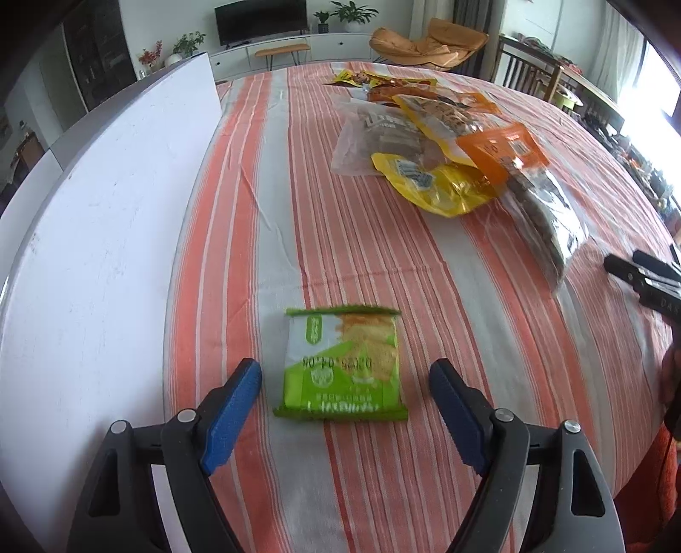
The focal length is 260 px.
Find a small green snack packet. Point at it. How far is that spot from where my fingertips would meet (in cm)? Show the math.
Where the fingertips would meet: pixel (344, 358), depth ≈ 13.1 cm
Small green snack packet: pixel (343, 366), depth ≈ 11.1 cm
Ahead = object depth − fingertip depth = 11.1 − 13.1 = -2.0 cm
Right of the fingertips ≈ -0.1 cm
Down from the fingertips ≈ -0.1 cm
Straight-line distance = √(ahead² + right² + down²) = √((-2.0)² + (-0.1)² + (-0.1)²) = 2.0 cm
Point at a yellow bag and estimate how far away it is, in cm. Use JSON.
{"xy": [434, 187], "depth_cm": 14.3}
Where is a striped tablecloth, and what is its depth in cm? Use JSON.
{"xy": [298, 221], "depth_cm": 15.9}
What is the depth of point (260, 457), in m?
0.092
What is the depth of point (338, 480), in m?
0.088
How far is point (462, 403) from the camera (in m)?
0.078
